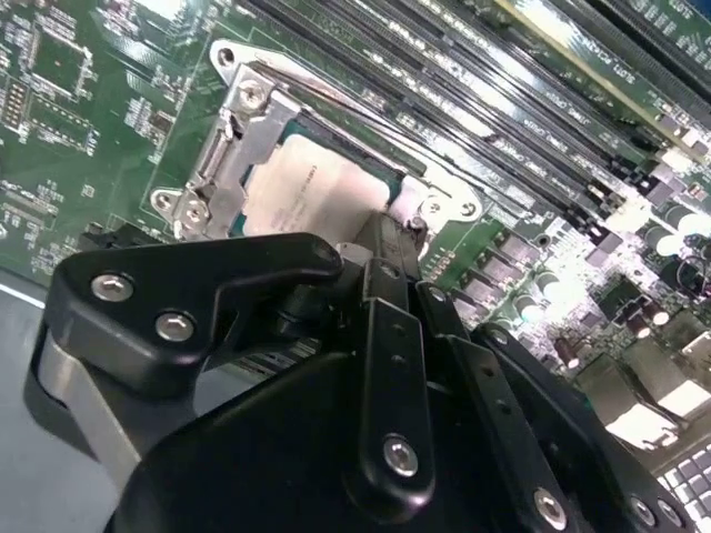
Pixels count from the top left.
Input: depth of pixel x=638, y=269
I need it in mm.
Output: About 168 mm
Input: How do pixel x=284, y=406 and the cpu @ x=299, y=195 compare, which is closer to the camera?
Output: Pixel x=284, y=406
Input: Which is the more faraway one, pixel x=337, y=50 or pixel x=57, y=292?
Output: Pixel x=337, y=50
Input: Camera-to-pixel x=603, y=161 range? I need it in mm.
Output: About 145 mm
Input: what is distance of pixel x=640, y=107 to the camera
I need it in mm.
Output: About 138 mm
